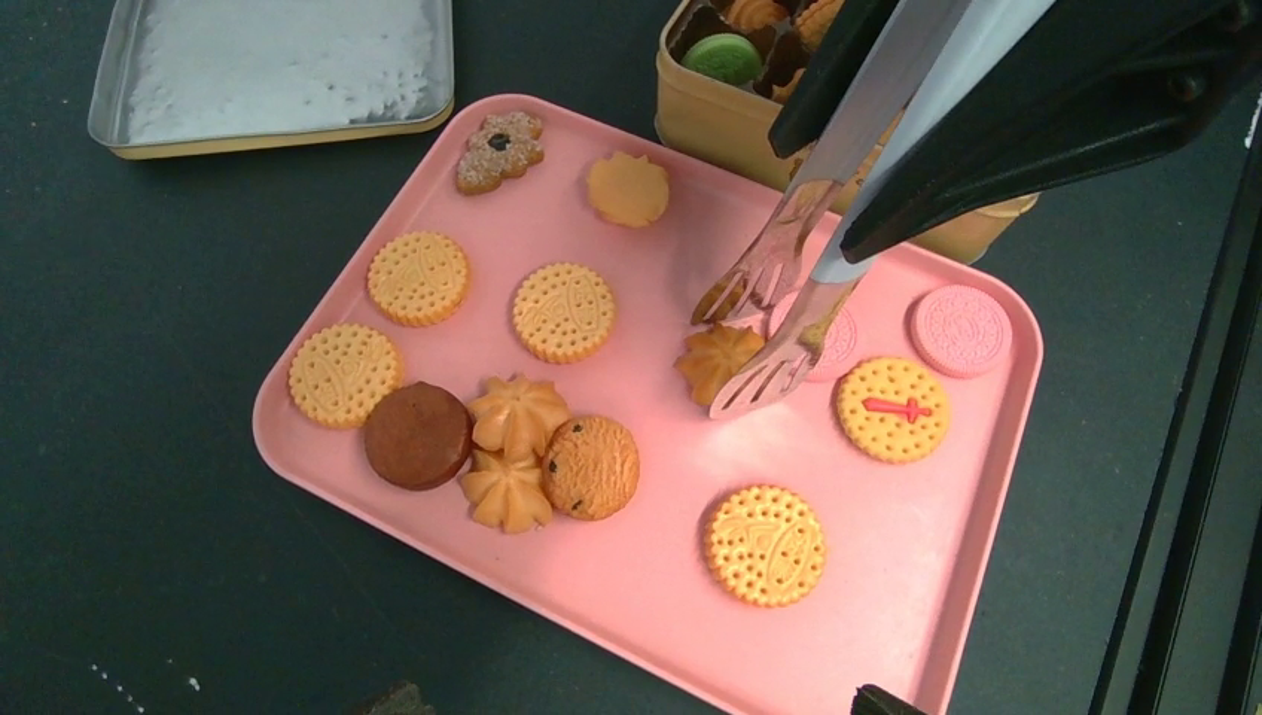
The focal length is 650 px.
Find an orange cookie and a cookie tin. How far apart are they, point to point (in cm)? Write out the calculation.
Orange cookie: pixel (764, 532), depth ≈ 25.9 cm
Cookie tin: pixel (229, 75), depth ≈ 35.1 cm
Gap in the image plane ≈ 35.5 cm
Depth gap = 35.1 - 25.9 = 9.2 cm
Total distance = √(gap in the image plane² + depth gap²) = √(35.5² + 9.2²) = 36.7 cm
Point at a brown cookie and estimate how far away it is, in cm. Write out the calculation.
Location: (593, 455)
Edge pixels: (591, 416), (591, 520)
Span in the image = 520 - 416 = 104 px
Physical span ≈ 4.2 cm
Distance from the camera = focal length · physical span / span in the image = 650 · 4.2 / 104 = 26.2 cm
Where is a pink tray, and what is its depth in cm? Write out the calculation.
Location: (610, 574)
Edge pixels: (333, 285), (991, 545)
Span in the image = √((991 - 333)² + (545 - 285)²) = 708 px
Physical span ≈ 30.6 cm
Distance from the camera = focal length · physical span / span in the image = 650 · 30.6 / 708 = 28.1 cm
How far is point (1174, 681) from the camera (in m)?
0.25
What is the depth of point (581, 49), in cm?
36.5
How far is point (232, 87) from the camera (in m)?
0.35
